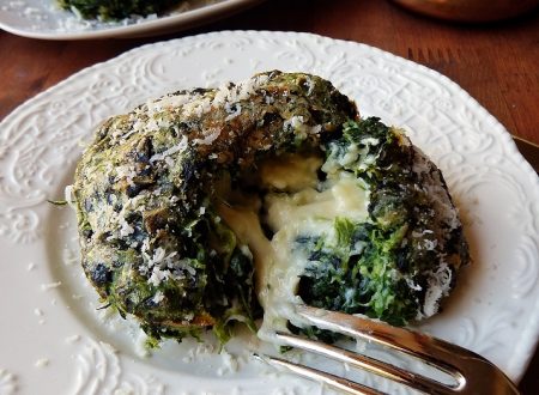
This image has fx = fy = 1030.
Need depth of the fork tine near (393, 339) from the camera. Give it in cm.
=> 25.4 centimeters
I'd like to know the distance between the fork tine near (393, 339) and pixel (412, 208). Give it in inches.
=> 1.5 inches
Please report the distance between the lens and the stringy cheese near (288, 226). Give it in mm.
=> 282 millimeters
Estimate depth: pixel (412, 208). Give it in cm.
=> 27.4 centimeters
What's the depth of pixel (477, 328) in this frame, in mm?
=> 270 millimeters
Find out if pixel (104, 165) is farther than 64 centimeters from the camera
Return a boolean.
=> false
